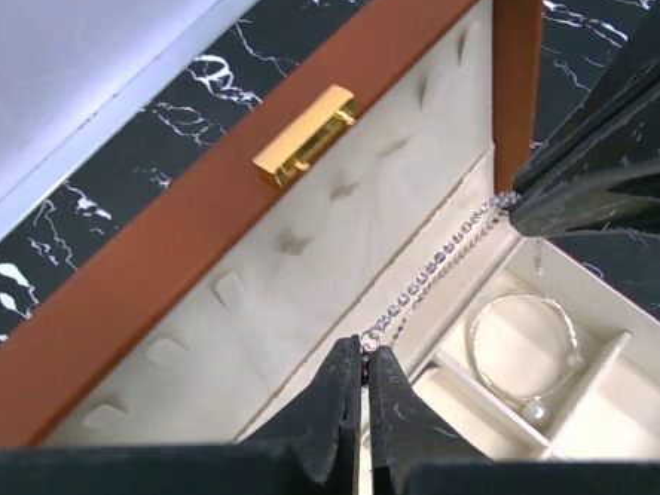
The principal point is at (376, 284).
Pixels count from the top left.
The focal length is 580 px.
Assuming the axes x right, y down, z forward, what is the location of the gold clasp in cm relative to the camera?
(-1.3, -4.3, 15.2)
